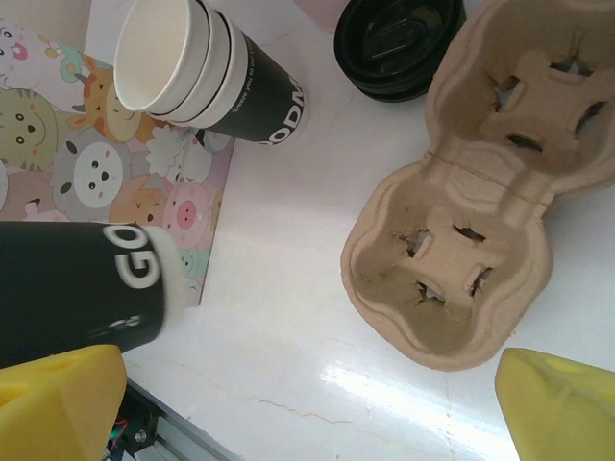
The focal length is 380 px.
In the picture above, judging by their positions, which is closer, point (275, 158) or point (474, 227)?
point (474, 227)

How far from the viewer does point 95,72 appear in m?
0.279

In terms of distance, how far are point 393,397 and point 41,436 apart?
0.256 metres

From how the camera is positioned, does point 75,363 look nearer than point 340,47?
Yes

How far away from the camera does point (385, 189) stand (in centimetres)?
23.4

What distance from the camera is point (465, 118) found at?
230 mm

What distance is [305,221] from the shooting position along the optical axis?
1.116 ft

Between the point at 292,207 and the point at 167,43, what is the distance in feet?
0.542

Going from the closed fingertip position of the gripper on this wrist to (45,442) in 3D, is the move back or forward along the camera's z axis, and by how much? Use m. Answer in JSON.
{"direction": "back", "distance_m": 0.025}

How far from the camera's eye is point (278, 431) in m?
0.340

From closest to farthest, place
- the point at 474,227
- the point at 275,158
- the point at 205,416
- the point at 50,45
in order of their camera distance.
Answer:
the point at 474,227 → the point at 50,45 → the point at 275,158 → the point at 205,416

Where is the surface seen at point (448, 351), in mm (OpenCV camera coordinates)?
(78, 66, 207)

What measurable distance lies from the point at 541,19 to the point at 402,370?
23.7 cm

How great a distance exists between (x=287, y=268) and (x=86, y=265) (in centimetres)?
20.4

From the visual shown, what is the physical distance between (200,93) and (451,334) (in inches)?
8.62

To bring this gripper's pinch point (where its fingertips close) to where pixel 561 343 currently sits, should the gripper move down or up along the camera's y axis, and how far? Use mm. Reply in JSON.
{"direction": "down", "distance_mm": 34}

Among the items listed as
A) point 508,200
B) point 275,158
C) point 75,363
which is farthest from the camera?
point 275,158

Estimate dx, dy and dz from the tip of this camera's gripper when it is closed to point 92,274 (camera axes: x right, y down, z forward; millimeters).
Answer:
(-92, -15, 66)

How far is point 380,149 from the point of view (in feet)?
0.993

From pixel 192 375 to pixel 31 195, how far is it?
0.820 feet

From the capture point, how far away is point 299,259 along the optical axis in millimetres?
341

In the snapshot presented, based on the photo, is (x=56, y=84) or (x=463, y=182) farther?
(x=56, y=84)

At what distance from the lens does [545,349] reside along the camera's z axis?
0.227m

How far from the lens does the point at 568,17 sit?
7.49 inches

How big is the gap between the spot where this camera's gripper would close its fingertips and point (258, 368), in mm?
287

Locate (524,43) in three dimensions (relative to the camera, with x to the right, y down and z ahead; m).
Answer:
(0.127, -0.108, 0.217)

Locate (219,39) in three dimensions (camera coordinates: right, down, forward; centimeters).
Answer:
(-5.6, -12.4, 24.5)
